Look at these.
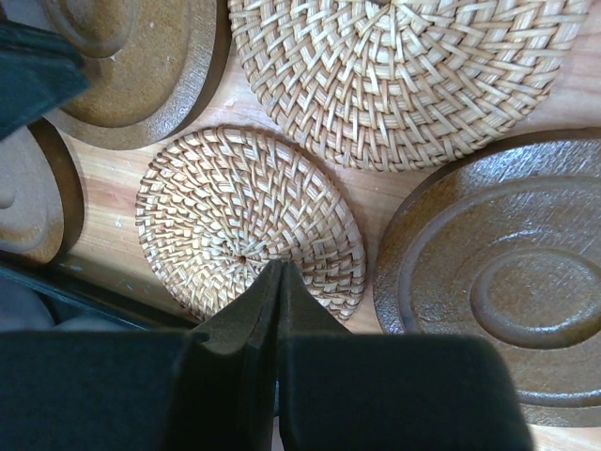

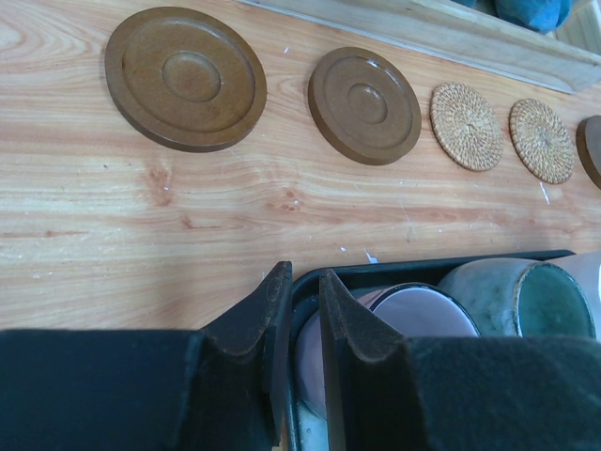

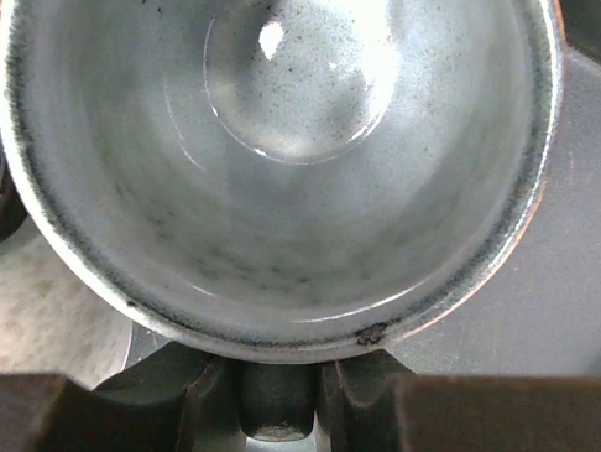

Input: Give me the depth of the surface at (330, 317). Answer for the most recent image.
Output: It's 8.9 centimeters away.
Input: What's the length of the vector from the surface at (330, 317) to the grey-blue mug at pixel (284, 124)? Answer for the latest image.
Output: Around 6.0 centimeters.
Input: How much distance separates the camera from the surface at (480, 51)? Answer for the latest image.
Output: Estimated at 9.0 centimeters.
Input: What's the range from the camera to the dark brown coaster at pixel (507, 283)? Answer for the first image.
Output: Its depth is about 12.4 centimeters.
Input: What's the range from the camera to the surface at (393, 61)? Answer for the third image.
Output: Looks like 11.7 centimeters.
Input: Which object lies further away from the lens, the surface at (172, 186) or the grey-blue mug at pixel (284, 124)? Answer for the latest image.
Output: The grey-blue mug at pixel (284, 124) is deeper.
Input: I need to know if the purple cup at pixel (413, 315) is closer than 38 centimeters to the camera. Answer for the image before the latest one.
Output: Yes.
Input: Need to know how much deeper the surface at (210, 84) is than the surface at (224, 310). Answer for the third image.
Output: 3.2 centimeters more distance.
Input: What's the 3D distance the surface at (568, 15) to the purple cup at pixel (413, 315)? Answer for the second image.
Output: About 47.3 centimeters, straight-line.
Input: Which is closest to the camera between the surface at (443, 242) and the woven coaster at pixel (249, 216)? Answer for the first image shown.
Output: Going with the surface at (443, 242).
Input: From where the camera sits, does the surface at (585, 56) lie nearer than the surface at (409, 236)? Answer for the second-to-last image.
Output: No.
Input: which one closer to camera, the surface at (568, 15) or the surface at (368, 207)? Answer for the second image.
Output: The surface at (368, 207) is closer.
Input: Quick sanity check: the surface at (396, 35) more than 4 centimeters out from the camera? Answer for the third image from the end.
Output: Yes.
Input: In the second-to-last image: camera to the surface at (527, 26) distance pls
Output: The surface at (527, 26) sits about 41.8 centimeters away.
